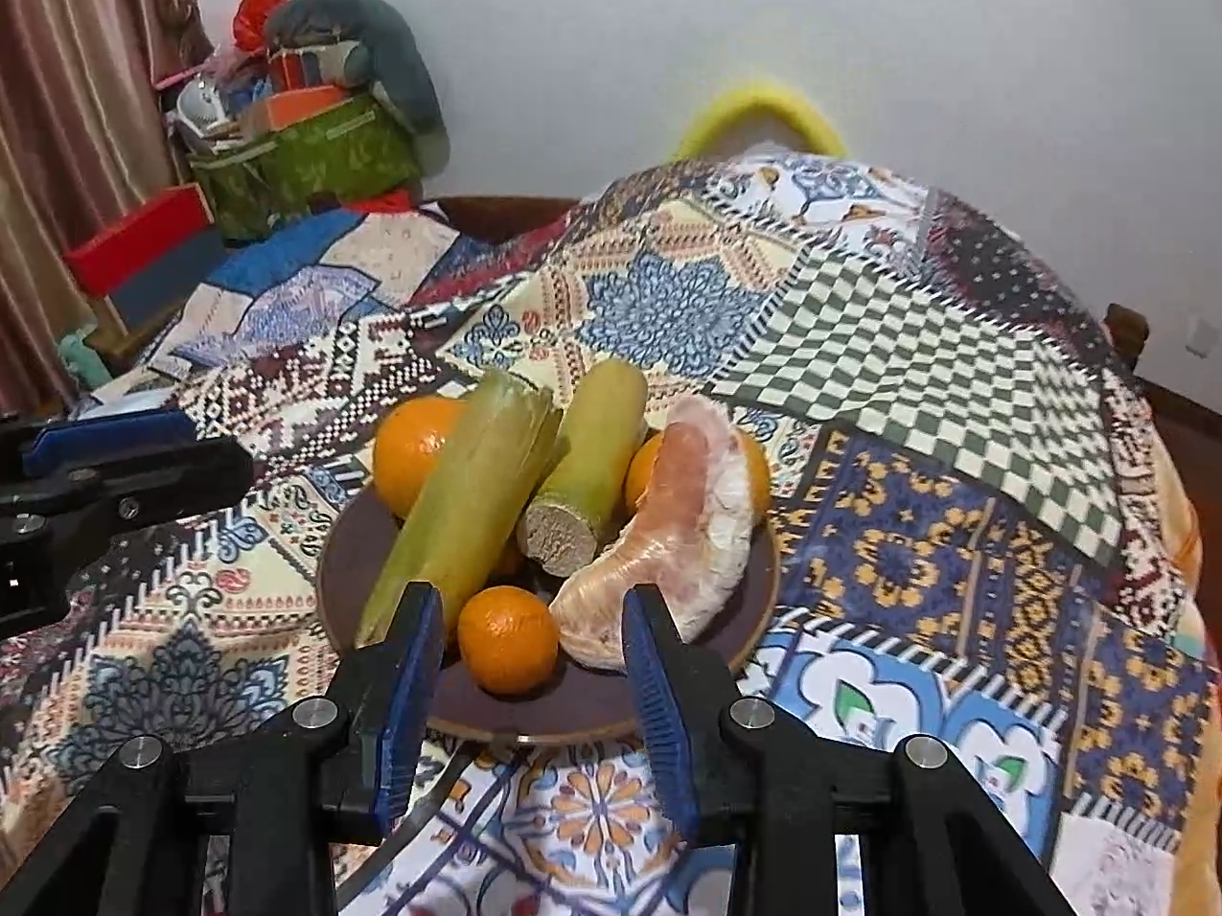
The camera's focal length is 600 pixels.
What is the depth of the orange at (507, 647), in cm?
20.2
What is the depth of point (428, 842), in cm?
17.1
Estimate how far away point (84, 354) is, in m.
1.259
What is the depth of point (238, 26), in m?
1.388
